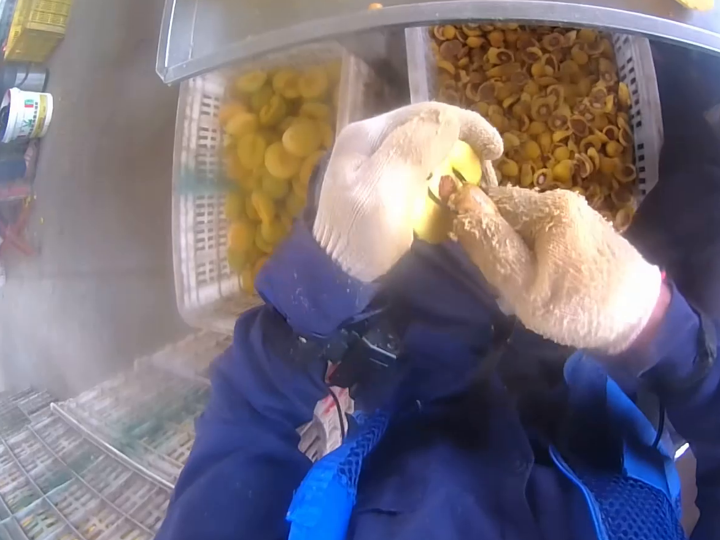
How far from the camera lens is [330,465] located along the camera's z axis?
9.09 inches

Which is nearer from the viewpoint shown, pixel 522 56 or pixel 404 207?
pixel 404 207

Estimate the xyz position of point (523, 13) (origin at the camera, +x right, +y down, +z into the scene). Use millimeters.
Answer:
(147, -244, 271)

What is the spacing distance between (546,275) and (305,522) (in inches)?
7.68

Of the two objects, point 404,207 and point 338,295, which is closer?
point 404,207

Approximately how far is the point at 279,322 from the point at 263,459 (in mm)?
112

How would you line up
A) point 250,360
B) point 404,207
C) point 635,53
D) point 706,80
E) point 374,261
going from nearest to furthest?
point 404,207 → point 374,261 → point 250,360 → point 635,53 → point 706,80

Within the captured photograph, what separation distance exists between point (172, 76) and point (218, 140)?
0.34 metres

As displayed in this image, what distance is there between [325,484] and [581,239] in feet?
0.69

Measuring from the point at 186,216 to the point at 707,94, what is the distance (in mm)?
1142

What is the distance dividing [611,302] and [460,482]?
153mm

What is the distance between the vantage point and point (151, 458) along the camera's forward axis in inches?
17.70

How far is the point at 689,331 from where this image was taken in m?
0.16

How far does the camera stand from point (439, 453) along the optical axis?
0.26m

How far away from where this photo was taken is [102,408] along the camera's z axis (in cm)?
56.8

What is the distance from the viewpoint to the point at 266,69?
660 mm

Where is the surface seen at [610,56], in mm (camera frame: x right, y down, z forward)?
(407, -365, 453)

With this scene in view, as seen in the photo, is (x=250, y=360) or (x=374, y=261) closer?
(x=374, y=261)

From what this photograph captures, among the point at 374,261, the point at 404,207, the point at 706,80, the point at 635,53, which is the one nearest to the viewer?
the point at 404,207

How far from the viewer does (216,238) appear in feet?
2.61

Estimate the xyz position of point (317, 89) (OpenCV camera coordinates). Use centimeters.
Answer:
(-8.3, -33.5, 64.3)

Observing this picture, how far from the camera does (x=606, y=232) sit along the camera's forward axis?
18.1 cm

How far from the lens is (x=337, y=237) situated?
21.4 cm
